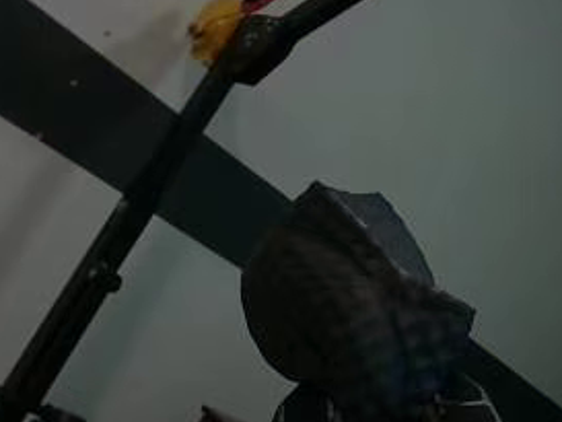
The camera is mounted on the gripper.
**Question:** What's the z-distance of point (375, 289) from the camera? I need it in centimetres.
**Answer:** 9.3 centimetres.

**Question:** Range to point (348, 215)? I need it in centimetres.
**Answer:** Estimated at 9.9 centimetres.

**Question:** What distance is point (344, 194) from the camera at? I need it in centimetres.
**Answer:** 10.2 centimetres or so.

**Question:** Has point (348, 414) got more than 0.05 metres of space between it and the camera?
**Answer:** Yep.

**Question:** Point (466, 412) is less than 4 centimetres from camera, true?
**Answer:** Nope.

